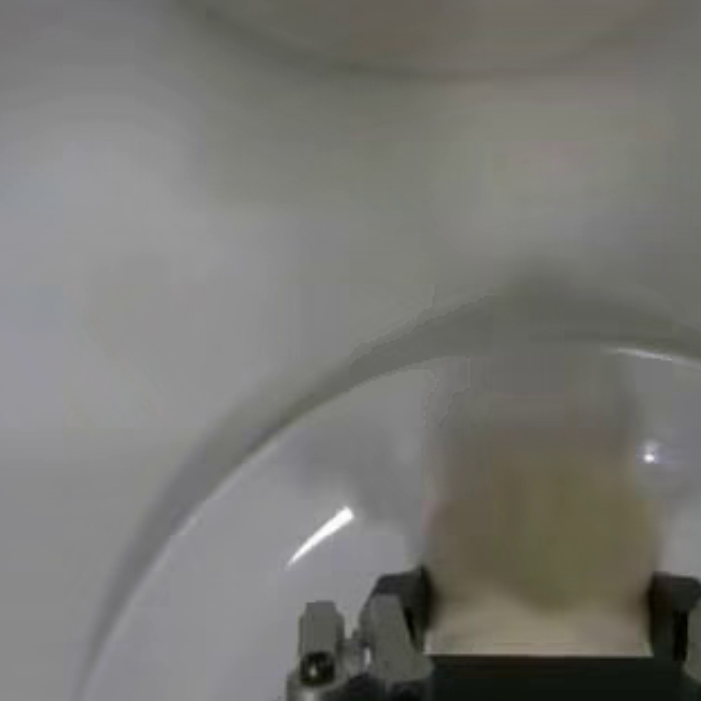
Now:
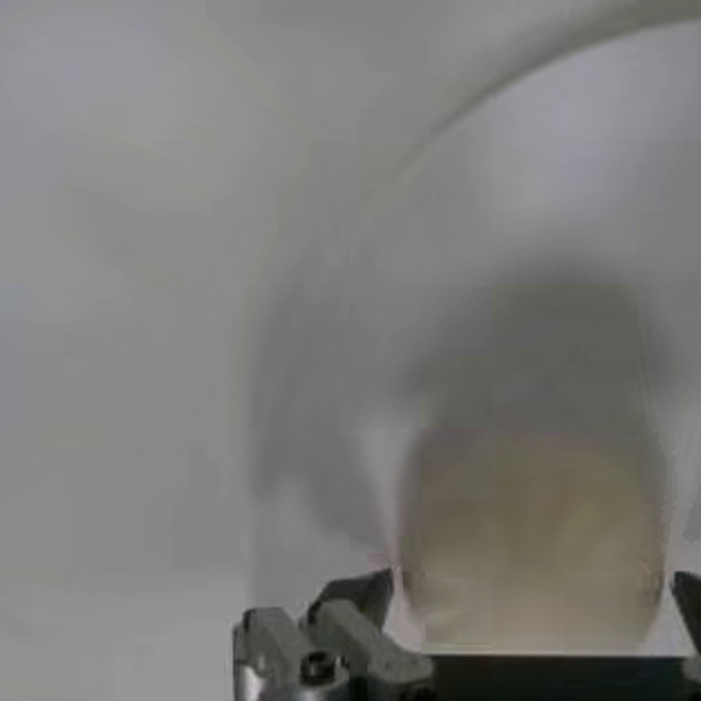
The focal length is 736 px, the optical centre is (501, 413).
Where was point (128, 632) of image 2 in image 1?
out of view
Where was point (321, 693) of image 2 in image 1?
on the gripper
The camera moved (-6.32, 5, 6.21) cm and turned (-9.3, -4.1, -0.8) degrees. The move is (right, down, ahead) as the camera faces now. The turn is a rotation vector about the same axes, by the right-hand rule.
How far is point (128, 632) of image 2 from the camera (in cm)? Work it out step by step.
In image 1: out of view, so can't triangulate
Depth by eye ≈ 24.1 cm
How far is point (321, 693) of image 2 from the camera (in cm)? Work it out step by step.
In image 1: it moves with the camera, so can't triangulate
Depth by eye ≈ 14.2 cm
